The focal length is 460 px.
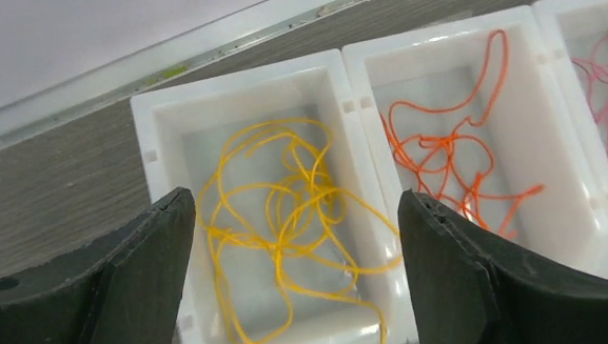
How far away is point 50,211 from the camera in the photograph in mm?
315

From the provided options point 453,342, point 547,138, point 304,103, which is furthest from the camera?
point 304,103

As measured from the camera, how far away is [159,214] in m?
0.12

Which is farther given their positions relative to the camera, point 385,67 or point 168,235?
point 385,67

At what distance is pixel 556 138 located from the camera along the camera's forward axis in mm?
260

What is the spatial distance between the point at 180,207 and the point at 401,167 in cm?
21.8

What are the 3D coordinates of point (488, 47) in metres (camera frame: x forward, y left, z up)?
(0.287, -0.120, 0.081)

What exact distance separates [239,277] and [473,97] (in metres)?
0.21

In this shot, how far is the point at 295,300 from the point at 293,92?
0.457 ft

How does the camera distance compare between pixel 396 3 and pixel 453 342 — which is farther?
pixel 396 3

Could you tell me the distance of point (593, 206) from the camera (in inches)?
9.93

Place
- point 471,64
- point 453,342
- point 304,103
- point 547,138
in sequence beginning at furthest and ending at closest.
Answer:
point 471,64 → point 304,103 → point 547,138 → point 453,342

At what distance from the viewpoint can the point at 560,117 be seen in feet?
0.84

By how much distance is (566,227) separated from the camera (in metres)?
0.28

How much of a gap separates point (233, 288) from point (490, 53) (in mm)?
231

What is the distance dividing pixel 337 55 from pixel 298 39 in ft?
0.31

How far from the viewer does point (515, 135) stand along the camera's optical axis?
0.986 feet

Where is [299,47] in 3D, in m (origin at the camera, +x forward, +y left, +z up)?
(0.337, 0.003, 0.094)

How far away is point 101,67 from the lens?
0.34 metres

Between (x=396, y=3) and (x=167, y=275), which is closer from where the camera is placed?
(x=167, y=275)

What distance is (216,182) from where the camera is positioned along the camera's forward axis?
0.32 m

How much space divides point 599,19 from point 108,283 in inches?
13.47

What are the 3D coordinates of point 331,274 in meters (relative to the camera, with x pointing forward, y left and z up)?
(0.313, -0.019, -0.069)
